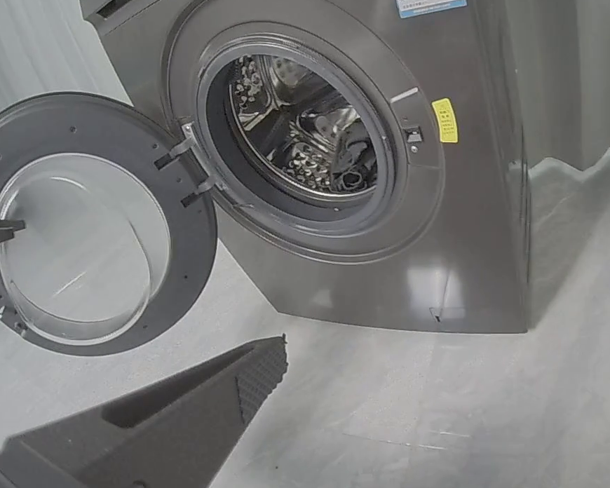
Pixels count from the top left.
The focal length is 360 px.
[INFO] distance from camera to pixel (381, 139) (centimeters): 42.3
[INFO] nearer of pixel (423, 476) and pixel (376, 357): pixel (423, 476)
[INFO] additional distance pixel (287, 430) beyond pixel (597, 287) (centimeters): 16.0
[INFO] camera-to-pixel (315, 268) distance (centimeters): 70.8
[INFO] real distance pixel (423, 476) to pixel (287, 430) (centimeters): 28.5
